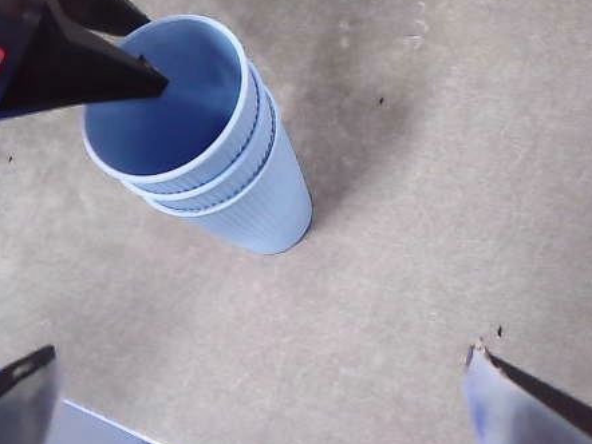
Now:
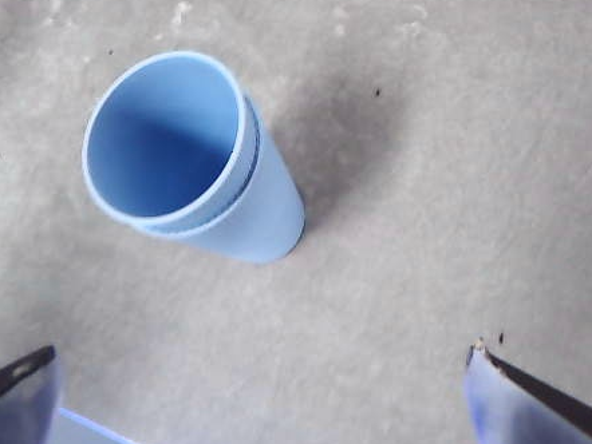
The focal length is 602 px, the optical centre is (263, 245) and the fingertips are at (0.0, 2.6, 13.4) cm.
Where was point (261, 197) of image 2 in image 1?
[271, 185]
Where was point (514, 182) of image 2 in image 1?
[512, 184]
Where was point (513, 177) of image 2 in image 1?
[511, 179]
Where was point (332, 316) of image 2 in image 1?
[336, 311]
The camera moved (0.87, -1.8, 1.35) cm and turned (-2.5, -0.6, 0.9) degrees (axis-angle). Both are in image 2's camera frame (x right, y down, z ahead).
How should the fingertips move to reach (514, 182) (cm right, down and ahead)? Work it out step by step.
Same point in image 1: (512, 184)
Lens distortion: small
With the camera's turn undone = (512, 184) rotated by (2.5, 0.6, -0.9) degrees = (520, 153)
Disparity in y = 153 - 182 = -29 px
Pixels from centre = 153 - 245 = -92 px
Depth = (focal length × move down - pixels from centre × move ahead) / disparity = (602 × (-1.8) - (-92) × 1.35) / (-29) = (-1083.6 - (-124.2)) / (-29) = -959.4 / (-29) = 33.1 cm
Right of the camera = (x - centre x) × depth / focal length = (514 - 263) × 33.1 / 602 = 13.8 cm
Down from the camera = (y - centre y) × depth / focal length = (182 - 245) × 33.1 / 602 = -3.5 cm
Offset = (right, down, depth) - fingertips = (13.8, -3.5, 33.1) - (0.0, 2.6, 13.4) = (13.8, -6.1, 19.7) cm
Between the fingers? no
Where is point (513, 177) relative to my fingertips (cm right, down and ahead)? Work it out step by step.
Same point in image 1: (511, 179)
Lens distortion: small
With the camera's turn undone = (511, 179) rotated by (2.5, 0.6, -0.9) degrees = (519, 148)
Disparity in y = 148 - 177 = -29 px
Pixels from centre = 148 - 245 = -97 px
Depth = (focal length × move down - pixels from centre × move ahead) / disparity = (602 × (-1.8) - (-97) × 1.35) / (-29) = (-1083.6 - (-130.95)) / (-29) = -952.65 / (-29) = 32.9 cm
Right of the camera = (x - centre x) × depth / focal length = (513 - 263) × 32.9 / 602 = 13.7 cm
Down from the camera = (y - centre y) × depth / focal length = (177 - 245) × 32.9 / 602 = -3.7 cm
Offset = (right, down, depth) - fingertips = (13.7, -3.7, 32.9) - (0.0, 2.6, 13.4) = (13.7, -6.3, 19.5) cm
Between the fingers? no
